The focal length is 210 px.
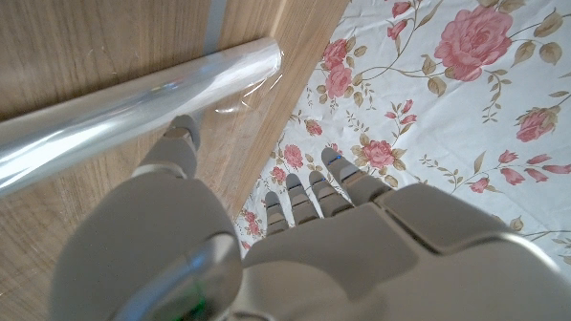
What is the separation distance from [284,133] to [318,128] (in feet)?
0.344

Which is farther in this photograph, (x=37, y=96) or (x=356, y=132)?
(x=356, y=132)

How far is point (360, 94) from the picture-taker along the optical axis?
1.399 feet

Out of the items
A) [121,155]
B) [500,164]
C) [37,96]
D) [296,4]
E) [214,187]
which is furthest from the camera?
[214,187]

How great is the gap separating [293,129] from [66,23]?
1.428ft

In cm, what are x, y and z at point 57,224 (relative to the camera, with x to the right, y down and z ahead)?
(-27.5, 7.1, 24.6)

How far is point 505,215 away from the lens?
1.158 ft

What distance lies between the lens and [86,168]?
227 millimetres

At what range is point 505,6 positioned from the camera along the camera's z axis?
0.289 m

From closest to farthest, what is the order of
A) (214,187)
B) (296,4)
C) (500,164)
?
(296,4), (500,164), (214,187)

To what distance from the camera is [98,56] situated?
0.175m

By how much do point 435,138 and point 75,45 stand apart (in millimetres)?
472

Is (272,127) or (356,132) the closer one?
(356,132)

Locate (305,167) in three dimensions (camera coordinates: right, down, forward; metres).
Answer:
(0.052, 0.018, 0.565)

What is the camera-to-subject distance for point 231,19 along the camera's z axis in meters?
0.242

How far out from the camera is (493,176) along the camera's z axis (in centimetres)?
34.8

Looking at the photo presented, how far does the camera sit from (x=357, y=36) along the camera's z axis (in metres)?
0.401

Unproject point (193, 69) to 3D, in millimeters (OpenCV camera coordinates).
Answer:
(-98, -89, 227)

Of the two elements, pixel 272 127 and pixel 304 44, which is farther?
pixel 272 127

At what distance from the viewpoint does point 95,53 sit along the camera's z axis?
0.172m

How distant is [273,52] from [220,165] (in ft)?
0.811

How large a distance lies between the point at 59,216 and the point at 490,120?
1.928ft

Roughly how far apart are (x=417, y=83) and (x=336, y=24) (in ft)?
0.579
